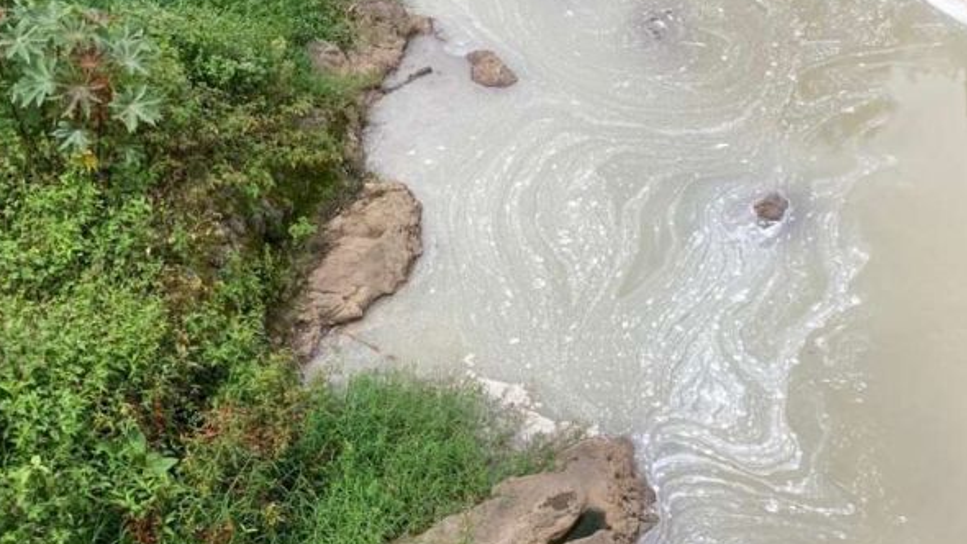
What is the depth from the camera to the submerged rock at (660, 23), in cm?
766.0
